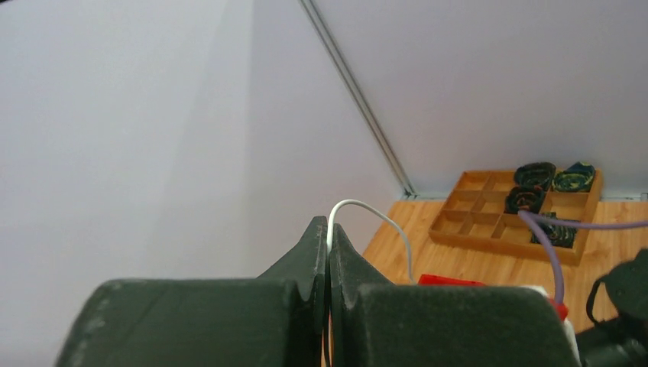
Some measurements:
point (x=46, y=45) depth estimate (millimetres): 545
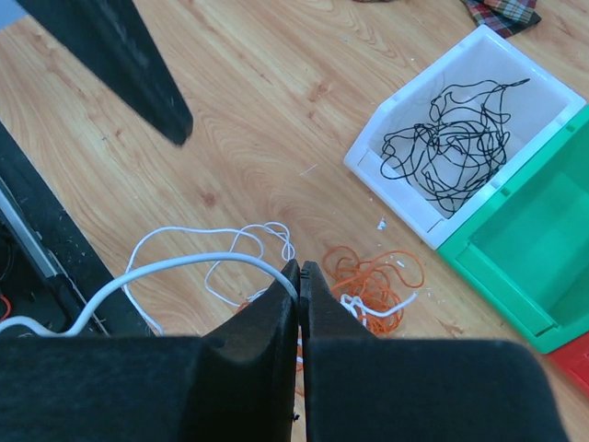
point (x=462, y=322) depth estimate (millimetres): 350
